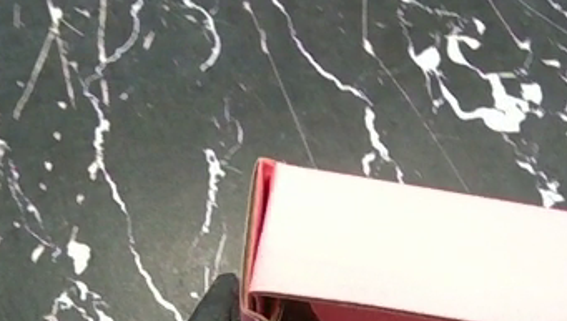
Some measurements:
I want to know how far pixel (333, 195) is from pixel (17, 138). (Unit: centimeters) A rough figure will do.
Answer: 13cm
need distance pixel (493, 69) to pixel (202, 138)
(Unit: centimeters) A rough figure will do.
Answer: 10cm
Next, the distance between pixel (22, 128) and pixel (363, 258). (Unit: centimeters) A rough figure will do.
Answer: 14cm
Please report the distance between the lens and pixel (182, 167). (Unit: centimeters) A rough figure will do.
Answer: 21cm
